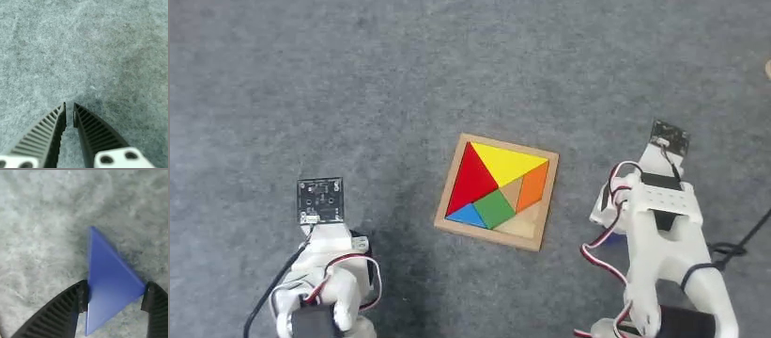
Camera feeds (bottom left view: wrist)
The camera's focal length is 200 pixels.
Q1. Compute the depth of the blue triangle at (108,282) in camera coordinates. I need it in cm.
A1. That's 11.4 cm.

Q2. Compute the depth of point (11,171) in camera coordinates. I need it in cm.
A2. That's 11.3 cm.

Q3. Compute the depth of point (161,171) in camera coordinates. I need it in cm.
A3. That's 9.9 cm.

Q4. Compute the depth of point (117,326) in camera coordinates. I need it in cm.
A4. That's 13.1 cm.

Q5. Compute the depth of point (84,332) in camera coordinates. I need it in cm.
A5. That's 13.8 cm.

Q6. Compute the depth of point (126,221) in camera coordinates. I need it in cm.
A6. That's 11.0 cm.

